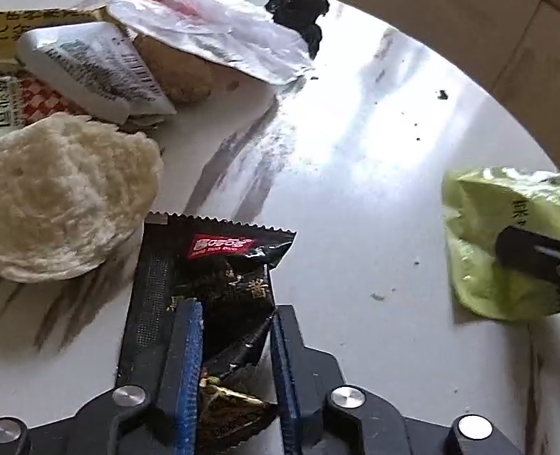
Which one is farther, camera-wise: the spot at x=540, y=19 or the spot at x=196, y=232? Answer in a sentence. The spot at x=540, y=19 is the farther one.
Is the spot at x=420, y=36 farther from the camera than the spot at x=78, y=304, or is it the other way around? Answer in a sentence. The spot at x=420, y=36 is further away.
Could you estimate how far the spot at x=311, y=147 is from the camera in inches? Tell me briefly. About 10.3 inches from the camera.
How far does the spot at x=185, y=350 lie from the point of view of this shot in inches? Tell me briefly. Roughly 3.7 inches.
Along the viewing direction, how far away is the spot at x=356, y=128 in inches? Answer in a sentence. It's about 11.2 inches away.
